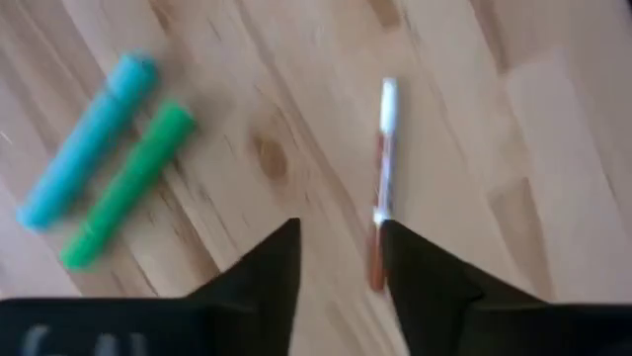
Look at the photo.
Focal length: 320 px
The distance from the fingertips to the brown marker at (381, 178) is 109 mm.
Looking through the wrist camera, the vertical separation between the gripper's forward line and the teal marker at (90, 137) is 14 mm up.
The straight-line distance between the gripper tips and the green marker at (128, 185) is 153 mm.
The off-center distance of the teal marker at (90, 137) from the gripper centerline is 150 mm to the left.
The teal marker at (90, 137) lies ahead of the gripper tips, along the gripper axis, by 94 mm.
